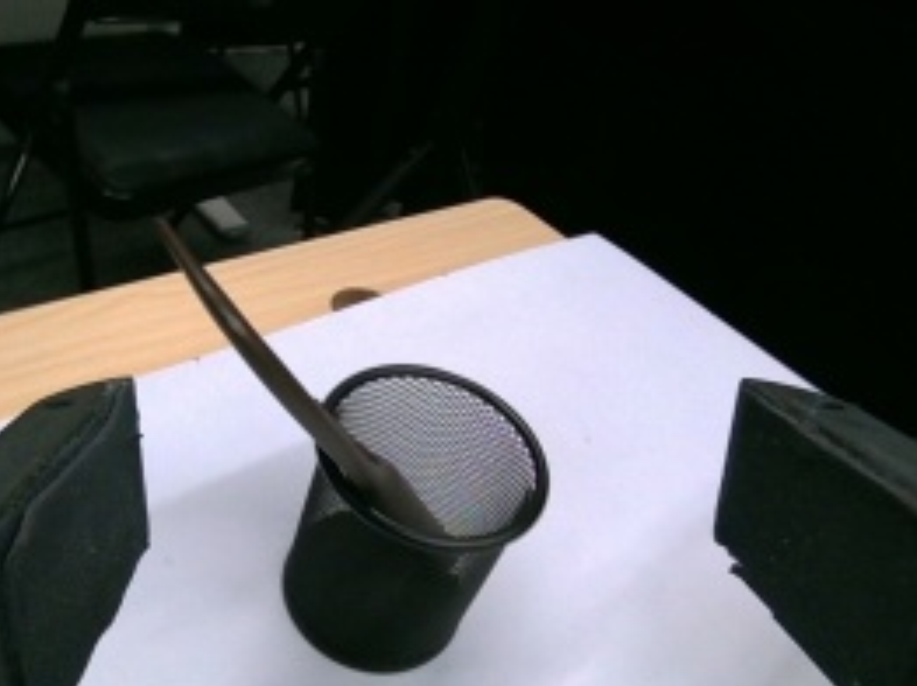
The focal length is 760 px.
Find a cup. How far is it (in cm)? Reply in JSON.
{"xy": [397, 561], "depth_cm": 26.7}
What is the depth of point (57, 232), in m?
1.493
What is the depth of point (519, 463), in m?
0.300
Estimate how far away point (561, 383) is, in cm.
49.3
